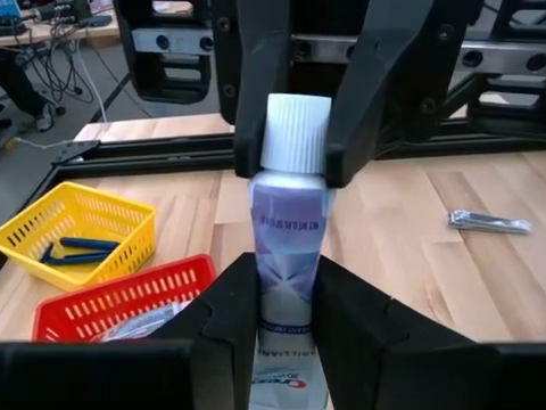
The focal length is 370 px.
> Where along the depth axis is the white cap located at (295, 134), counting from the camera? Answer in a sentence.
The distance from the camera to the white cap located at (295, 134) comes out to 8.5 centimeters.
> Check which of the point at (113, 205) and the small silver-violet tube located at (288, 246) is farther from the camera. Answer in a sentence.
Of the point at (113, 205) and the small silver-violet tube located at (288, 246), the one with the larger depth is the point at (113, 205).
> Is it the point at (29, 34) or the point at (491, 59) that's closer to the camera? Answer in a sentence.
For the point at (29, 34) versus the point at (491, 59), closer to the camera is the point at (491, 59).
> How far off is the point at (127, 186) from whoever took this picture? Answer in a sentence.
As far as I can tell, the point at (127, 186) is 51.7 centimeters from the camera.
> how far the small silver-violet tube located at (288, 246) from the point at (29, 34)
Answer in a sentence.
The real-world distance between the small silver-violet tube located at (288, 246) and the point at (29, 34) is approximately 200.2 centimeters.
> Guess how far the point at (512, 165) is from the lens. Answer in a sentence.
The distance between the lens and the point at (512, 165) is 50.4 centimeters.
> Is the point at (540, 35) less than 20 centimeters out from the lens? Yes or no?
Yes.
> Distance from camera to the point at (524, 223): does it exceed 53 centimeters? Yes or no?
No.
